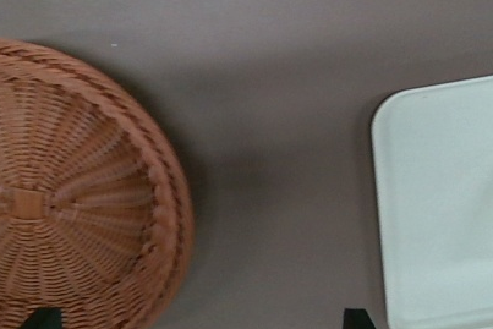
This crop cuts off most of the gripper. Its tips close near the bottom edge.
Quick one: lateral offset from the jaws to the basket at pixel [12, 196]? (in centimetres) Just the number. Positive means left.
+19

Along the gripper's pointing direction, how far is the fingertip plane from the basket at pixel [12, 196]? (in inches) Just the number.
10

